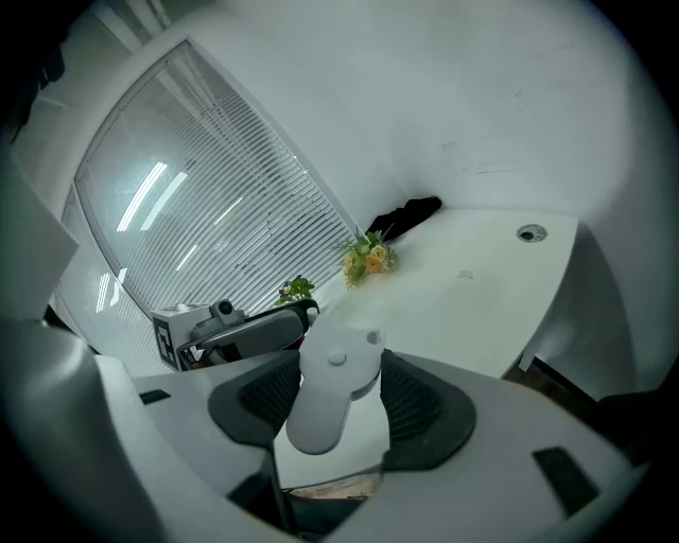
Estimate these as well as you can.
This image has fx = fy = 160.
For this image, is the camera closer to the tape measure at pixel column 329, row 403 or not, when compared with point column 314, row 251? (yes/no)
yes
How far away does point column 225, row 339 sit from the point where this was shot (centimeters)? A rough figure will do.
It's 12 centimeters away.
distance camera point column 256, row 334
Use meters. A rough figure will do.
0.12 meters from the camera.
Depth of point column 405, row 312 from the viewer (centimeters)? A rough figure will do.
Roughly 30 centimeters.
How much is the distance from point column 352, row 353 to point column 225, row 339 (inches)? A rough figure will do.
4 inches or so.
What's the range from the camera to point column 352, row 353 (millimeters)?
Depth: 93 millimeters.
